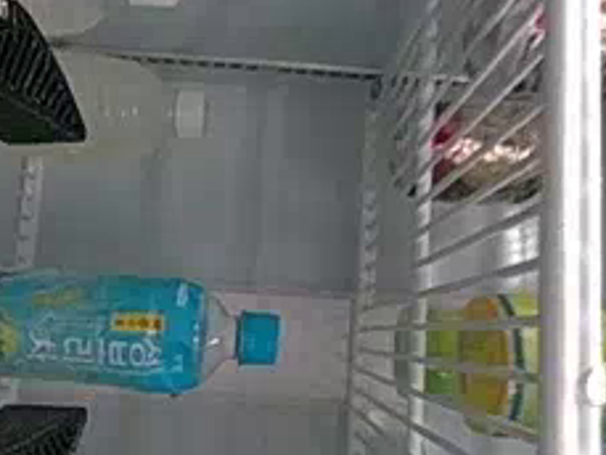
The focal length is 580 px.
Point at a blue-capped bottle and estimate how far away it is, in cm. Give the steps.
Location: (91, 334)
Opposite edges: (85, 378), (94, 278)
Size in the image = √((94 − 85)² + (378 − 278)²) = 100 px
Real size ≈ 5.5 cm
Distance from the camera = focal length × real size / size in the image = 580 × 5.5 / 100 = 31.9 cm
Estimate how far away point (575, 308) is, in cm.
14.9
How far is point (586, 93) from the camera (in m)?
0.156
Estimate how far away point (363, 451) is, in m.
0.451
